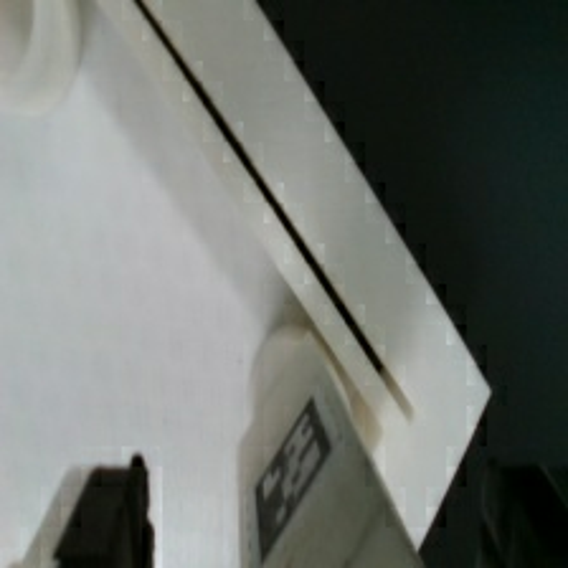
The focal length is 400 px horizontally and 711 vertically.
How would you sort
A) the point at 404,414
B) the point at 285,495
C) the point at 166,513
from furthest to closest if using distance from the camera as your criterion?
the point at 166,513 → the point at 404,414 → the point at 285,495

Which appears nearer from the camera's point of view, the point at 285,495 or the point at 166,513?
the point at 285,495

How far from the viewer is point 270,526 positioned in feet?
0.287

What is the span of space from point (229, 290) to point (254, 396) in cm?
2.4

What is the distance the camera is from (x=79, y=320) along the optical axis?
0.141m

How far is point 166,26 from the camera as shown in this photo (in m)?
0.108

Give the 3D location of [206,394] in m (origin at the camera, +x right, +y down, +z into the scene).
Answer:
(-0.030, 0.024, 0.149)

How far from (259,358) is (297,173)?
4.9cm

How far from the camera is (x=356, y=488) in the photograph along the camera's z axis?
75 mm

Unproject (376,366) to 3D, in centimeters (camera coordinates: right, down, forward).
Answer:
(2.8, 1.6, 12.8)

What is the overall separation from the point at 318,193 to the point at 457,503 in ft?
0.344

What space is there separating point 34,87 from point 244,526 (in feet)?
0.310

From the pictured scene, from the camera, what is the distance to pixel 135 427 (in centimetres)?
14.7

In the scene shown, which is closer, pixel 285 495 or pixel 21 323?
pixel 285 495

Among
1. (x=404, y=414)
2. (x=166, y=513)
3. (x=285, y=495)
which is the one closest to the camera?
(x=285, y=495)

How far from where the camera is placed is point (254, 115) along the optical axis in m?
0.113

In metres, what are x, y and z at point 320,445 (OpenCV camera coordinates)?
(0.007, 0.021, 0.090)

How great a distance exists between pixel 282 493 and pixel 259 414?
1.24 inches

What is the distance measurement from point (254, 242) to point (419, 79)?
7.0 cm

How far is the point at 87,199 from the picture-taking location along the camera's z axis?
13.7 cm

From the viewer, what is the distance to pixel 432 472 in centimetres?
13.3

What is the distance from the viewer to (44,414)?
142mm
